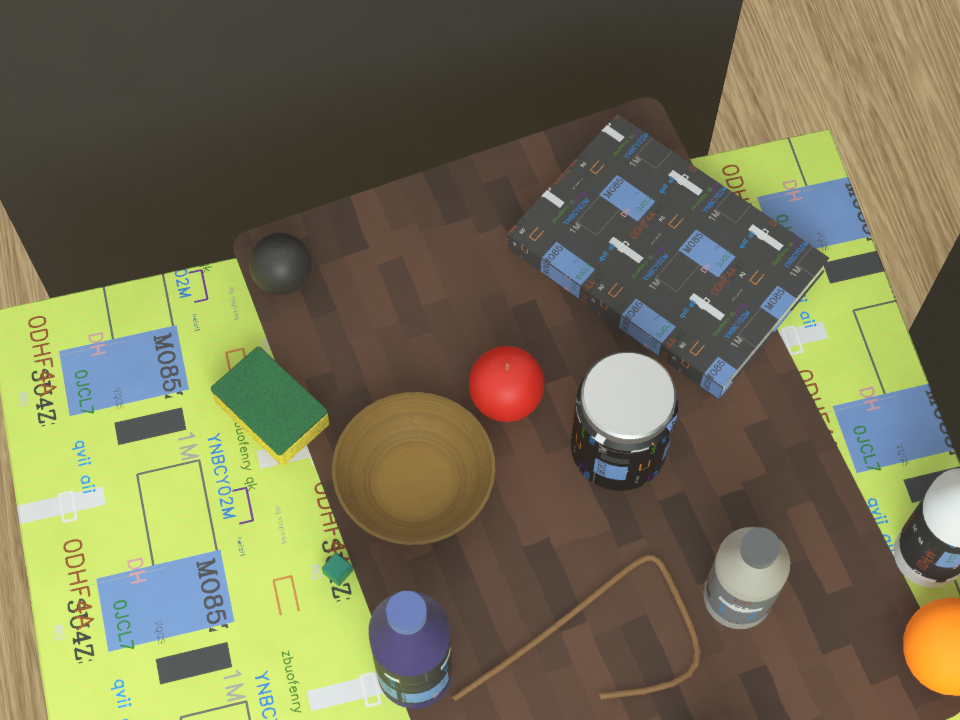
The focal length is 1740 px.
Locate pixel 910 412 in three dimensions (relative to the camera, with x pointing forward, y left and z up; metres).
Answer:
(1.555, -0.385, -0.047)

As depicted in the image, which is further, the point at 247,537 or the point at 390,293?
the point at 390,293

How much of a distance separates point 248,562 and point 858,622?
0.523 metres

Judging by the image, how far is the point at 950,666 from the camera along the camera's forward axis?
4.567ft

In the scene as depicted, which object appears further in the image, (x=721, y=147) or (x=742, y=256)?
(x=721, y=147)

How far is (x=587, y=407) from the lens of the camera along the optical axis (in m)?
1.424

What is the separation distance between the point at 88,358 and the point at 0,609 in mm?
804

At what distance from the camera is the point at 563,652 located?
146.3cm

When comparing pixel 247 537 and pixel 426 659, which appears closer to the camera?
pixel 426 659

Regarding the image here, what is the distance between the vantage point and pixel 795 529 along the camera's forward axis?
1.508 m

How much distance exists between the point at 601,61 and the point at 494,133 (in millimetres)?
160

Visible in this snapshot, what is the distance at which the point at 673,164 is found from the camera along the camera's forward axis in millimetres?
1628

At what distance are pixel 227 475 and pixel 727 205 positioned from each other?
0.520 metres

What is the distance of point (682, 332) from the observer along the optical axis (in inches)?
61.27

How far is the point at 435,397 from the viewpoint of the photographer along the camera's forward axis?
1.519m

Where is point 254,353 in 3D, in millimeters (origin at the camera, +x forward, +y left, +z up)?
(1543, 200, 6)

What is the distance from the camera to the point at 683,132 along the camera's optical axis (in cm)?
212.6
